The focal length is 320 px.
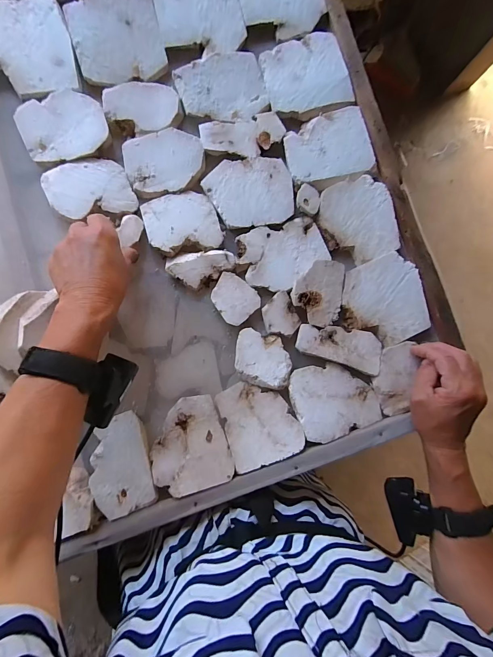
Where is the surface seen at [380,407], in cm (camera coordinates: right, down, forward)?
(16.8, 9.9, 40.1)

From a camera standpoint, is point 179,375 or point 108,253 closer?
point 108,253

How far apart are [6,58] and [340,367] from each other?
1.831 ft

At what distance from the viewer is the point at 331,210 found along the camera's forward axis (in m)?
0.421

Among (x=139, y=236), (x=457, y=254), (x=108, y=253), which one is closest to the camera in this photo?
(x=108, y=253)

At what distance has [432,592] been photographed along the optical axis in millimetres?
237

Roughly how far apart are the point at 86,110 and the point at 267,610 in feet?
1.768

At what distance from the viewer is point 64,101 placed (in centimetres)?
39.6

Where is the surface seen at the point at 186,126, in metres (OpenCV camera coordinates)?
(-0.079, -0.266, 0.419)

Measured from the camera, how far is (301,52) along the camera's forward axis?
0.432 metres

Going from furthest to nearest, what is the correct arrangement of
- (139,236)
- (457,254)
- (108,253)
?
(457,254)
(139,236)
(108,253)

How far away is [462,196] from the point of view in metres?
1.415

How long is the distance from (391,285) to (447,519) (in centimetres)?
27.3

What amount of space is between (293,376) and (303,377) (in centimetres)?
1.2

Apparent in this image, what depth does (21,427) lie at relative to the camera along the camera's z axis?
233 mm

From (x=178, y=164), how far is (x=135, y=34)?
17.7 cm

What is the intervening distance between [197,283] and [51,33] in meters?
0.356

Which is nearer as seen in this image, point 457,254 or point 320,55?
point 320,55

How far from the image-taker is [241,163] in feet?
1.367

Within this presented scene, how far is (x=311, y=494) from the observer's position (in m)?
0.419

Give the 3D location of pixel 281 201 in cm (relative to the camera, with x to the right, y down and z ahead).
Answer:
(4.6, -16.7, 41.8)

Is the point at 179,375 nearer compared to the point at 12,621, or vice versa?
the point at 12,621

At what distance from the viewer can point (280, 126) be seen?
16.70 inches
